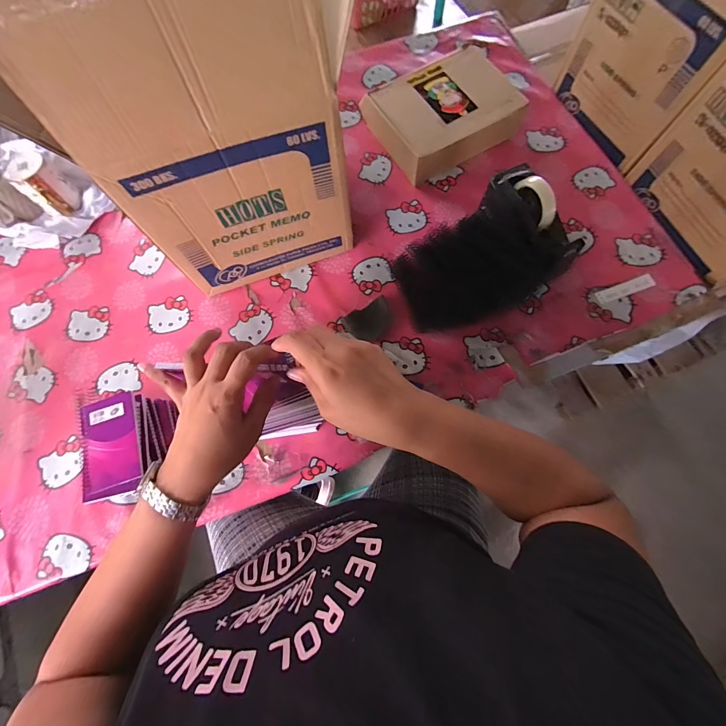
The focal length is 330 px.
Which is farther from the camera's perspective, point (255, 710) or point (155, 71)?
point (155, 71)

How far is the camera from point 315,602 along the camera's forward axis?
260mm

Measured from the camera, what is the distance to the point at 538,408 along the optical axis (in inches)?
48.96

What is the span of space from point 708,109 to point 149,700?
38.49 inches

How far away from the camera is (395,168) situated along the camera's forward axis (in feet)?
2.365

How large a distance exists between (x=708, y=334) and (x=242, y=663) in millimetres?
1629

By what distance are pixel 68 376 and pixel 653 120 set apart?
1170 mm

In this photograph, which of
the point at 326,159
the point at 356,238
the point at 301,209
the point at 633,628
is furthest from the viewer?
the point at 356,238

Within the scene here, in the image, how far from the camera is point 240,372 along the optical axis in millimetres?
297

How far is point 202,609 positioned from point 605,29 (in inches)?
41.86

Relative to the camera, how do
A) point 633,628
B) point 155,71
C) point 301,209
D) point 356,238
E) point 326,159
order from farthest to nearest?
point 356,238 → point 301,209 → point 326,159 → point 155,71 → point 633,628

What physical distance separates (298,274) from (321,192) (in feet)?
0.604

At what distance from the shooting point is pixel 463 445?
287 millimetres

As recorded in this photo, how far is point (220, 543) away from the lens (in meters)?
0.588

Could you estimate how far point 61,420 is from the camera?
0.583m

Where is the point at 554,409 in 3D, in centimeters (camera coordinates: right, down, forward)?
(71.3, 17.4, 123.9)

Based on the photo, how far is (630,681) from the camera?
15.7cm

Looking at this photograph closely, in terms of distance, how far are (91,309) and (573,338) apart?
35.87 inches

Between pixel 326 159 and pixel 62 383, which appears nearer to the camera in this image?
pixel 326 159

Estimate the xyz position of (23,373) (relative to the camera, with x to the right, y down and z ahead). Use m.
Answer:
(-0.628, 0.019, 0.616)

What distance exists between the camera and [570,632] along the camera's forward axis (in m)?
0.184

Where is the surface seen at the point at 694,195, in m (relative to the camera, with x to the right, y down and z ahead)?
(0.580, -0.294, 0.583)

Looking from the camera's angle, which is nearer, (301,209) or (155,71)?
(155,71)
